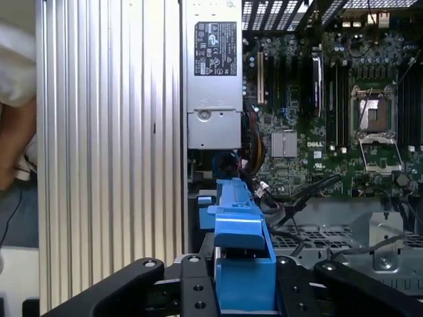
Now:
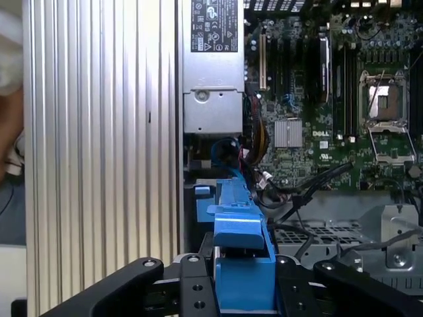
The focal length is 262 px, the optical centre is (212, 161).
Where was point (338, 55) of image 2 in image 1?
[330, 71]
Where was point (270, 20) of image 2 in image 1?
[267, 38]
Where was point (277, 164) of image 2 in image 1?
[274, 172]
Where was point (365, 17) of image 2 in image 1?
[355, 36]
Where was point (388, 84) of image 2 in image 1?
[378, 98]
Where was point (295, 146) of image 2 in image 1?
[290, 156]
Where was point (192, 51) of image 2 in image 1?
[195, 74]
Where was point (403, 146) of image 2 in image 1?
[392, 156]
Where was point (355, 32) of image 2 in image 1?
[346, 50]
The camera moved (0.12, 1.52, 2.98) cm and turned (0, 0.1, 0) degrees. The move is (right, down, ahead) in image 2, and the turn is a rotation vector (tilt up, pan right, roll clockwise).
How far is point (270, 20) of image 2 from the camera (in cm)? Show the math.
Match in image 1: (267, 38)
Lens distortion: small
Without the rotation = (267, 38) rotated by (0, -0.1, 0) degrees = (267, 38)
Shift in y = 38 - 20 = 18 px
Pixels from centre = 38 - 161 = -123 px
Depth = (focal length * move down - pixels from centre * move ahead) / shift = (262 * 1.52 - (-123) * 2.98) / 18 = (398.24 - (-366.54)) / 18 = 764.78 / 18 = 42.5 cm
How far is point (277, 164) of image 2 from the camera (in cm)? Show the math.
Match in image 1: (274, 172)
Lens distortion: small
Without the rotation = (274, 172) rotated by (0, -0.1, 0) degrees = (274, 172)
Shift in y = 172 - 164 = 8 px, too small to triangulate
Estimated depth: about 42.4 cm
